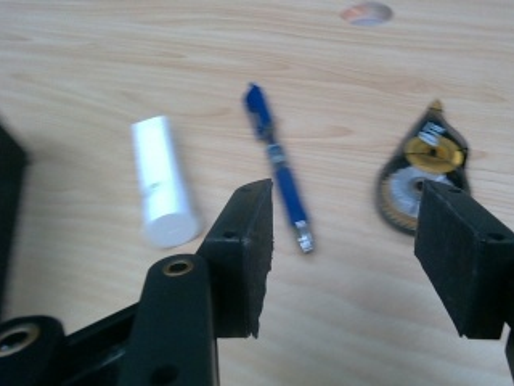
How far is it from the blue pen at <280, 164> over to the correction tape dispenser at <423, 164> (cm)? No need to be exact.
approx. 8 cm
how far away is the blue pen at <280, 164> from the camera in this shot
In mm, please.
approx. 204 mm
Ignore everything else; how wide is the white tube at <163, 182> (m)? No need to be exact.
approx. 0.02 m
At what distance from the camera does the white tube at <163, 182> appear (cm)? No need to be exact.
approx. 18 cm
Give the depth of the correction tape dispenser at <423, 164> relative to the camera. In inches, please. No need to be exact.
approx. 7 in
